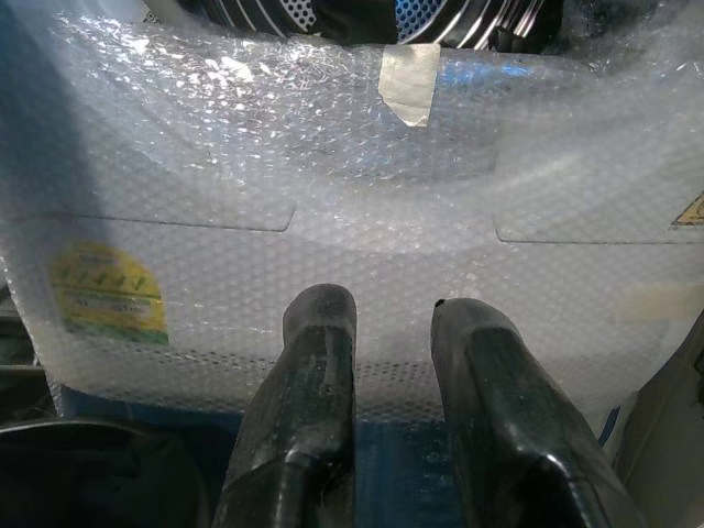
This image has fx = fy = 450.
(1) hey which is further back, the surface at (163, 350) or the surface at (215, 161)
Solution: the surface at (163, 350)
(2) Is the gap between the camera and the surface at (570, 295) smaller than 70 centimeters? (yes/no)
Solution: yes
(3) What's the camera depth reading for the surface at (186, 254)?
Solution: 29.6 centimeters
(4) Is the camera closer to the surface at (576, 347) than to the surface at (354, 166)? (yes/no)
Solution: no
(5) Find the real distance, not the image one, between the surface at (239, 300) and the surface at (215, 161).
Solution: 9.7 centimeters
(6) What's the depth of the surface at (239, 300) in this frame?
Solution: 31.1 centimeters
